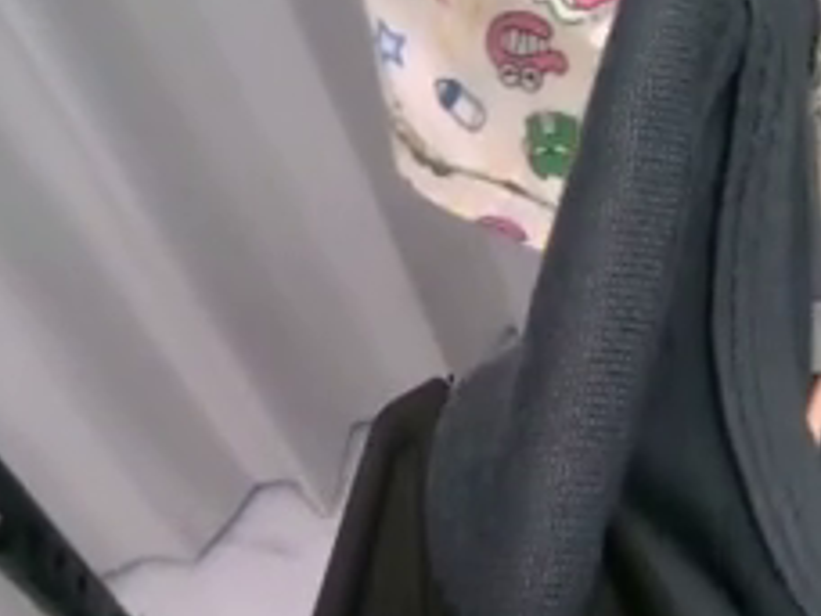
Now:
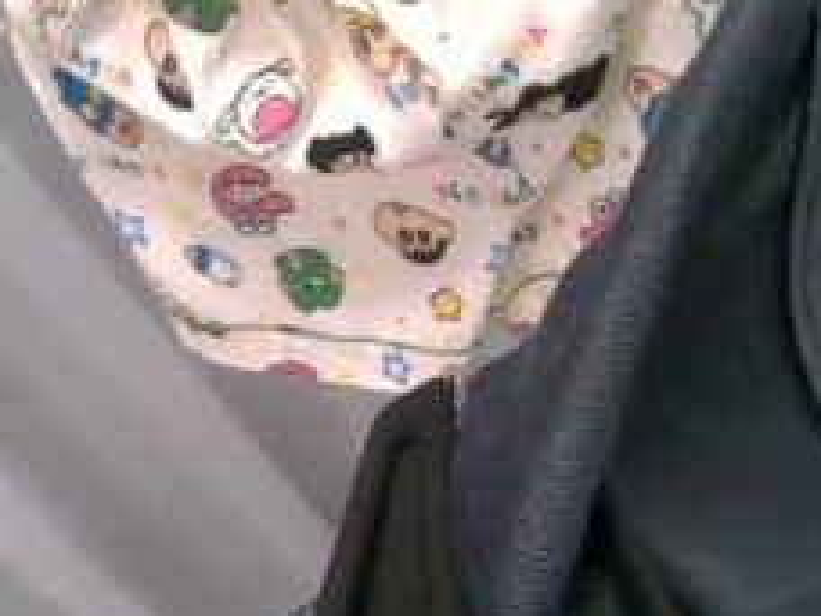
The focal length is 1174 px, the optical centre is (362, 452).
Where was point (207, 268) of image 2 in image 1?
[451, 104]
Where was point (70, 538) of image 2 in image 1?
[194, 296]
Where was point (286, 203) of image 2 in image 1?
[559, 64]
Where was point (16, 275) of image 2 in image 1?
[211, 23]
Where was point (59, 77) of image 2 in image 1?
out of view
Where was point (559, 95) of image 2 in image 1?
out of view
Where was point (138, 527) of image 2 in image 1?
[260, 301]
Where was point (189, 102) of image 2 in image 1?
out of view
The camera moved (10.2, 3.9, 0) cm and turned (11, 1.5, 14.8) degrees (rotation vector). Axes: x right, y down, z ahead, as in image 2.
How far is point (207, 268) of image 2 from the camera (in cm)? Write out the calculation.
In image 1: (451, 104)
Lens distortion: small
Without the rotation = (451, 104) rotated by (-11, -1.5, -14.8) degrees = (358, 330)
Disparity in x = 358 - 207 = 151 px
Pixels from centre = 358 - 362 = -4 px
Depth = (focal length * move right - pixels from centre * move ahead) / disparity = (1174 * 10.2 - (-4) * 0) / 151 = (11974.8 - 0) / 151 = 11974.8 / 151 = 79.3 cm
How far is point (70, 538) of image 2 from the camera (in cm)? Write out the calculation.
In image 1: (194, 296)
Lens distortion: small
Without the rotation = (194, 296) rotated by (-11, -1.5, -14.8) degrees = (158, 572)
Disparity in x = 158 - 70 = 88 px
Pixels from centre = 158 - 362 = -204 px
Depth = (focal length * move right - pixels from centre * move ahead) / disparity = (1174 * 10.2 - (-204) * 0) / 88 = (11974.8 - 0) / 88 = 11974.8 / 88 = 136.1 cm
